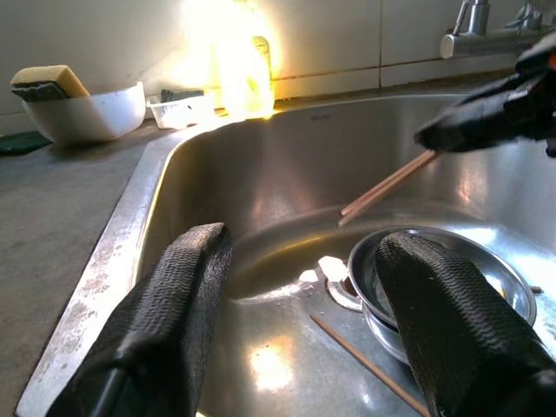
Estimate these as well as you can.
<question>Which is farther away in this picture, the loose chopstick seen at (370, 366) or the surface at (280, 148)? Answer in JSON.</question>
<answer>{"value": "surface at (280, 148)"}</answer>
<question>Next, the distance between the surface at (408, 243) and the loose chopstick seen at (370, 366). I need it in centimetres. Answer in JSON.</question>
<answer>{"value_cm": 29.2}</answer>
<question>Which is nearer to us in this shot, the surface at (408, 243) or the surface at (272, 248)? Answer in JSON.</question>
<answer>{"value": "surface at (408, 243)"}</answer>
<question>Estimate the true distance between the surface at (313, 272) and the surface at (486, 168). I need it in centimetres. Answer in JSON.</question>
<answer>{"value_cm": 27.0}</answer>
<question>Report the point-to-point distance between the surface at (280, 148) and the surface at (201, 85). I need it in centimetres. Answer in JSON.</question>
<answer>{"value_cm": 14.5}</answer>
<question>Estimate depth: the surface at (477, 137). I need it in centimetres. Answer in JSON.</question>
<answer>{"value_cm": 19.6}</answer>
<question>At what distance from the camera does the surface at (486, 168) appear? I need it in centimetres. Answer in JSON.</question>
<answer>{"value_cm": 47.2}</answer>
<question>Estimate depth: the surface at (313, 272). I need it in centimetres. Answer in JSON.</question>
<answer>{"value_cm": 48.1}</answer>
